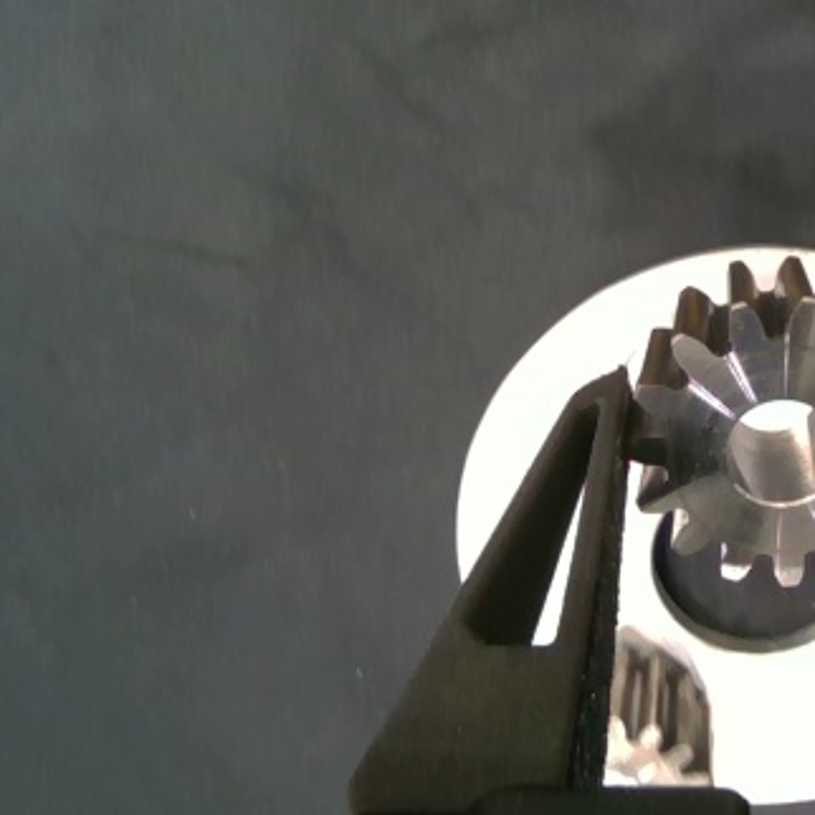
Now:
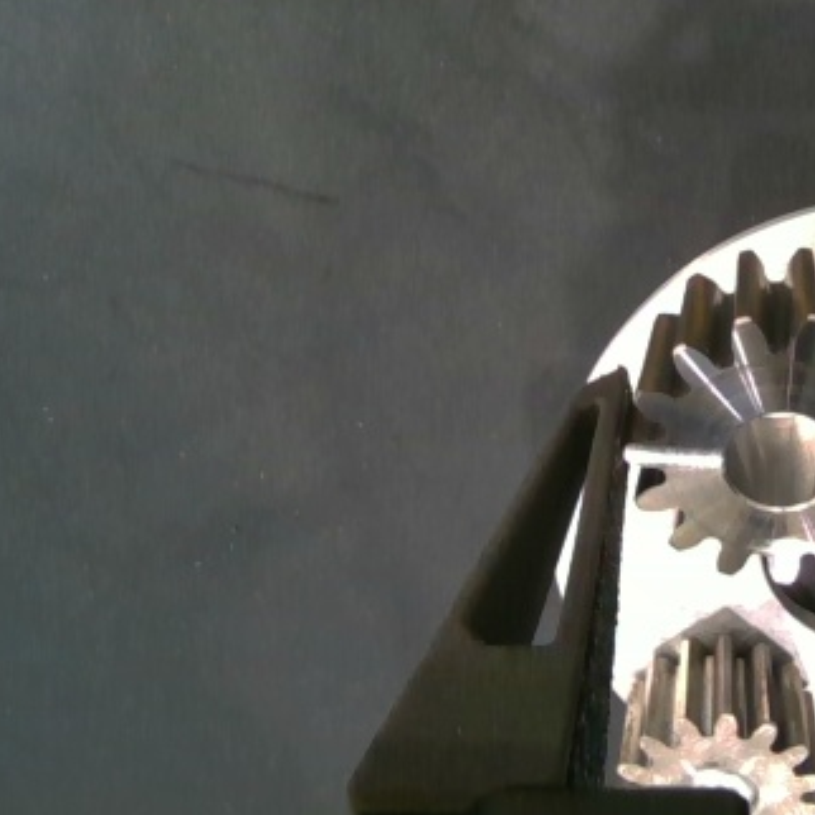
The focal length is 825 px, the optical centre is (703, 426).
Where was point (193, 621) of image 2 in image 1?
[130, 653]
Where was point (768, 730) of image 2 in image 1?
[653, 733]
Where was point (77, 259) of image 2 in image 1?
[17, 320]
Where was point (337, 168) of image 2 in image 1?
[252, 234]
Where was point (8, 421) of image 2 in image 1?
out of view
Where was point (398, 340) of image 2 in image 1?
[312, 386]
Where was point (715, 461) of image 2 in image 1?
moved
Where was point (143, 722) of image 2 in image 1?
[82, 753]
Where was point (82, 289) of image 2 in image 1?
[22, 348]
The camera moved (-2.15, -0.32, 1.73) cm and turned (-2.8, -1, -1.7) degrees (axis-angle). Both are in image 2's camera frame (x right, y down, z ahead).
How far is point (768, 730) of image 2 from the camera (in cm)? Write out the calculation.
Same point in image 1: (653, 733)
Lens distortion: small
With the camera's turn undone = (653, 733) rotated by (2.8, 1, 1.7) degrees = (660, 686)
Disparity in x = 660 - 768 = -108 px
Pixels from centre = 660 - 703 = -43 px
Depth = (focal length * move right - pixels from centre * move ahead) / disparity = (825 * (-2.15) - (-43) * 1.73) / (-108) = (-1773.75 - (-74.39)) / (-108) = -1699.36 / (-108) = 15.7 cm
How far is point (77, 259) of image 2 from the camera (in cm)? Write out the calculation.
Same point in image 1: (17, 320)
Lens distortion: too large to triangulate
Estimated depth ≈ 15.7 cm
